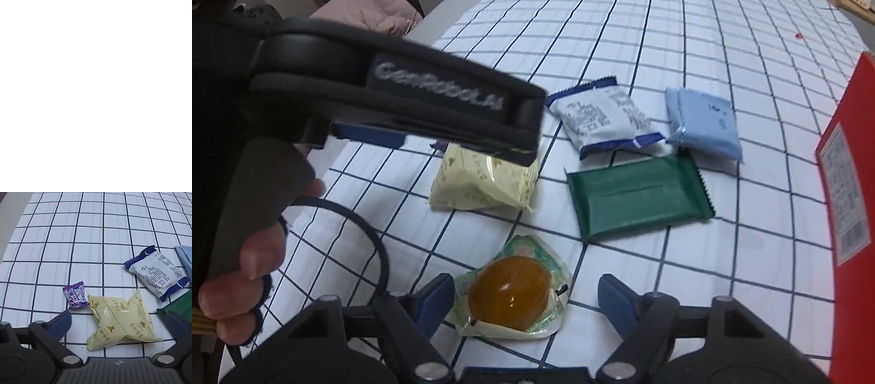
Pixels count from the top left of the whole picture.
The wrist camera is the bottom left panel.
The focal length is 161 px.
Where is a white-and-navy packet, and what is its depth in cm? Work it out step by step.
Location: (156, 273)
Edges: (138, 255), (176, 291)
Span in pixels = sqrt((176 - 138)**2 + (291 - 255)**2) = 52 px
Real span ~ 7.8 cm
Depth = focal length * real span / span in pixels = 161 * 7.8 / 52 = 24.1 cm
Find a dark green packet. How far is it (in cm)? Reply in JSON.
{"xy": [187, 305], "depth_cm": 21.3}
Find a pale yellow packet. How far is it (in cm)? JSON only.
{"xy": [120, 320], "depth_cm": 16.0}
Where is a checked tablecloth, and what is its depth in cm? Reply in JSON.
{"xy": [99, 216], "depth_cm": 29.1}
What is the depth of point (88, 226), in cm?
27.5
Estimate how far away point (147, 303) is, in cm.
21.8
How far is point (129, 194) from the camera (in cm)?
34.6
